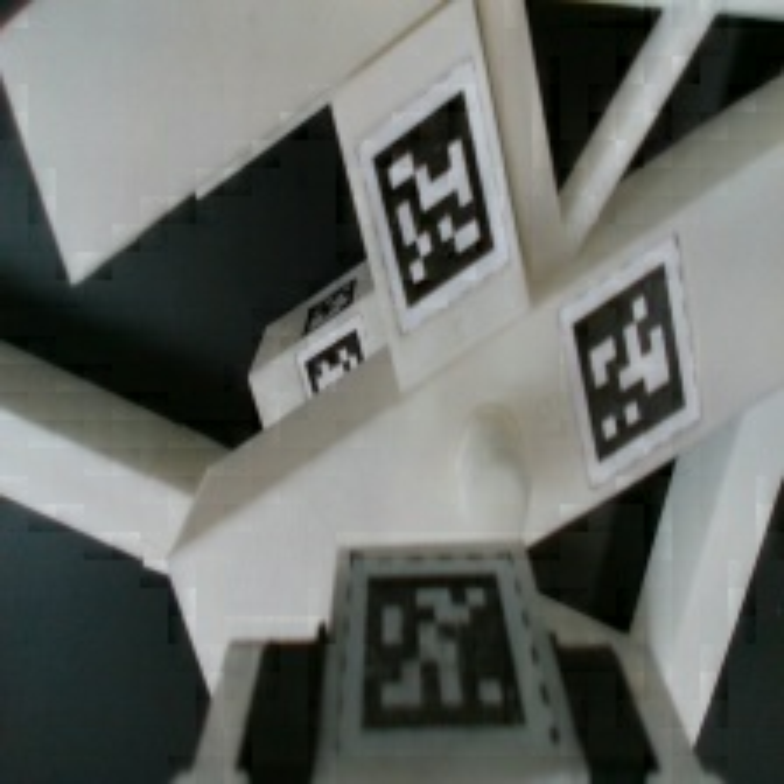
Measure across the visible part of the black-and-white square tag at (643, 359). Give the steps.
Physical size ≈ 2.5 cm
Edge pixels: (573, 370), (691, 353)
Apparent size = √((691 − 573)² + (370 − 353)²) = 119 px
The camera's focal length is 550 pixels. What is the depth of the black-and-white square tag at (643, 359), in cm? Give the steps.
Depth = focal length × physical size ÷ apparent size = 550 × 2.5 ÷ 119 = 11.6 cm
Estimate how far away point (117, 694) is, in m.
0.25
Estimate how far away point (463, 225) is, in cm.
11.3
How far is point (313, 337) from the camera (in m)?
0.18
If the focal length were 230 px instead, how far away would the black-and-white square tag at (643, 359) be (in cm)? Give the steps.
Depth = focal length × physical size ÷ apparent size = 230 × 2.5 ÷ 119 = 4.8 cm
